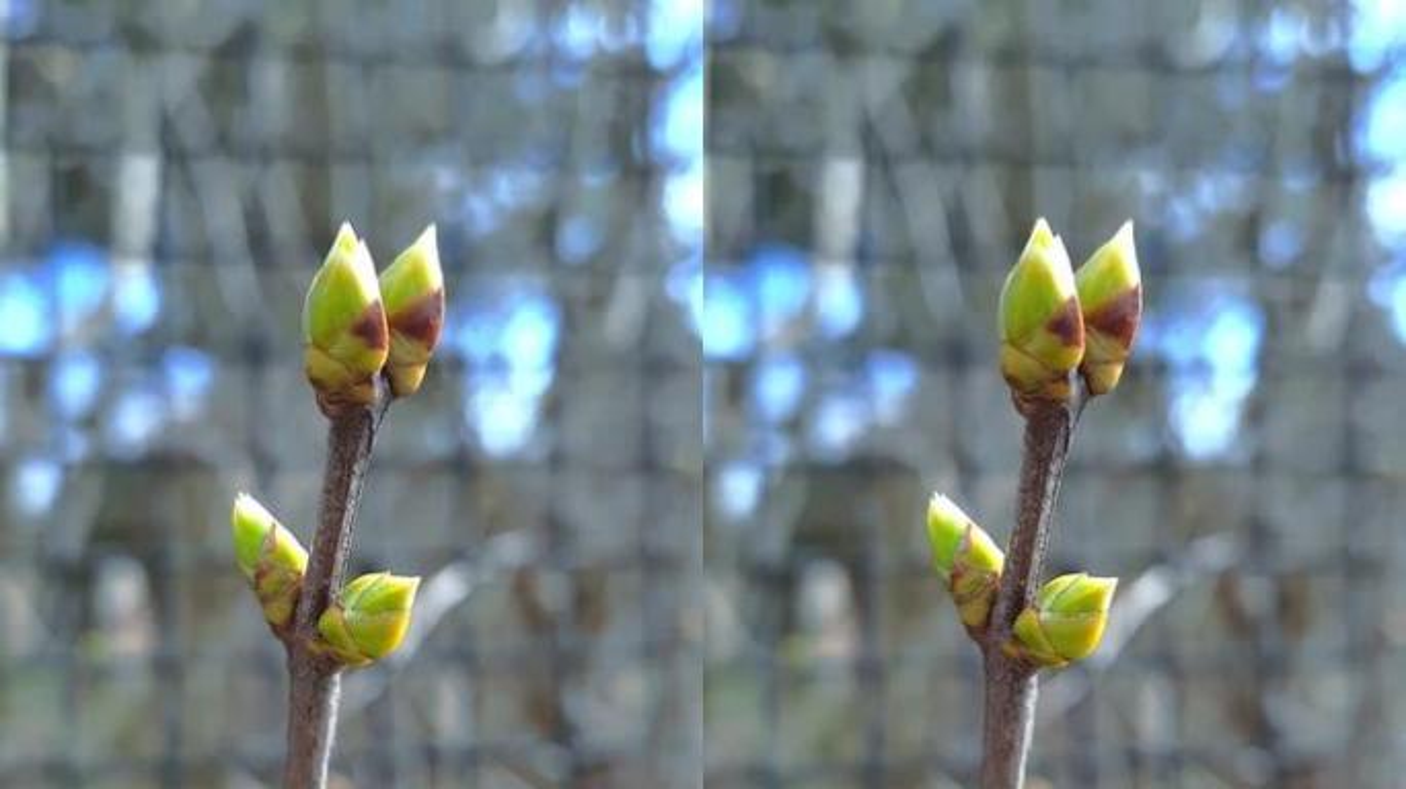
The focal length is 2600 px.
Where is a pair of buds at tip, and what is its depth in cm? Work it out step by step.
Pixel: (371, 321)
Opposite edges: (327, 414), (432, 224)
Apparent size = √((432 − 327)² + (414 − 224)²) = 217 px
Physical size ≈ 1.6 cm
Distance = focal length × physical size ÷ apparent size = 2600 × 1.6 ÷ 217 = 19.2 cm
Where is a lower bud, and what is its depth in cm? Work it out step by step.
Pixel: (268, 559)
Opposite edges: (243, 494), (288, 619)
Apparent size = √((288 − 243)² + (619 − 494)²) = 133 px
Physical size ≈ 1.1 cm
Distance = focal length × physical size ÷ apparent size = 2600 × 1.1 ÷ 133 = 21.5 cm
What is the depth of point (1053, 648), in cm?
20.9
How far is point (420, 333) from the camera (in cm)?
20.1
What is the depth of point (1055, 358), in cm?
19.9
